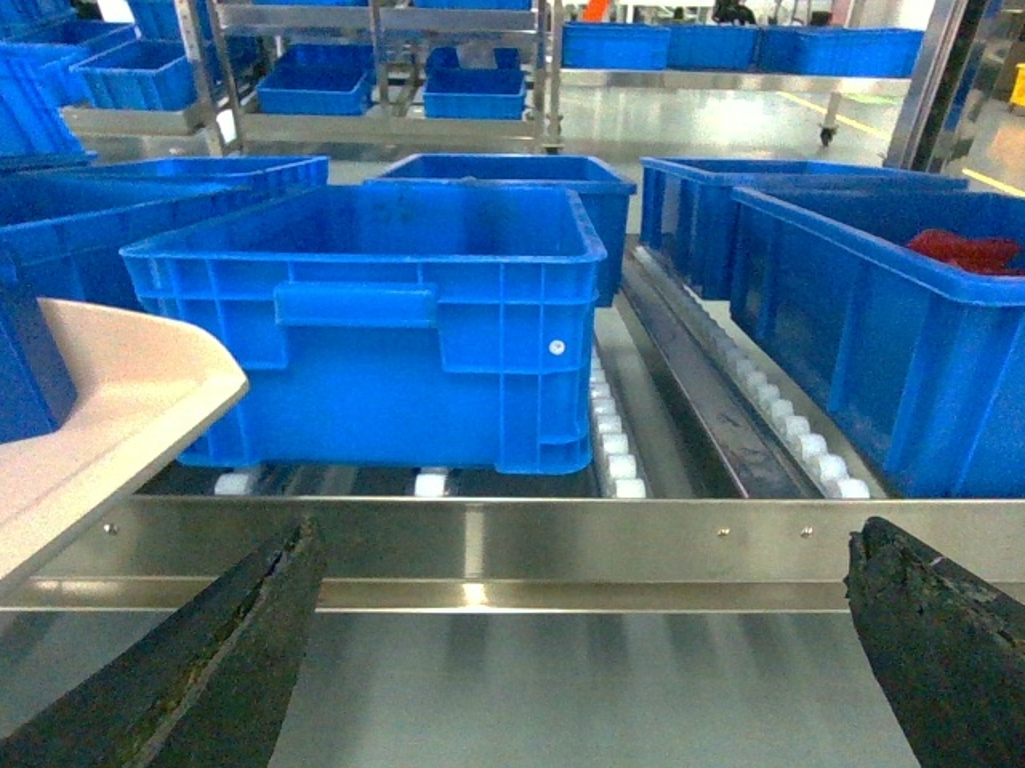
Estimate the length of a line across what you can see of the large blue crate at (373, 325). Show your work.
Actual span ≈ 27.1 cm
Edge pixels: (186, 321), (591, 331)
Span in pixels = √((591 - 186)² + (331 - 321)²) = 405 px
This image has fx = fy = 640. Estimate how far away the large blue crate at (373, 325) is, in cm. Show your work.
Distance = focal length × actual span / span in pixels = 640 × 27.1 / 405 = 42.8 cm
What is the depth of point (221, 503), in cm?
40.4
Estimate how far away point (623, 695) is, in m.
0.751
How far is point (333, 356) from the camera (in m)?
0.433
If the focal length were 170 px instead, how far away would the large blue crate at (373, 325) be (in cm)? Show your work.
Distance = focal length × actual span / span in pixels = 170 × 27.1 / 405 = 11.4 cm
